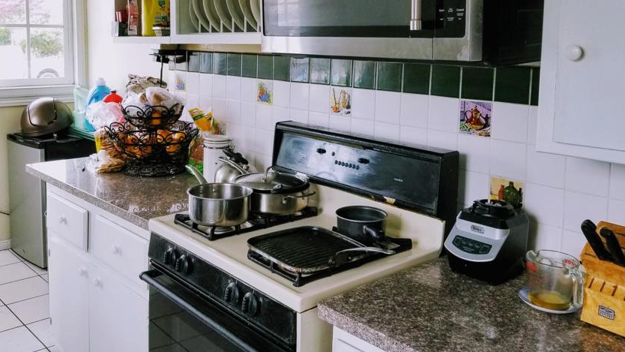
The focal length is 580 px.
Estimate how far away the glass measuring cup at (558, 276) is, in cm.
142.5
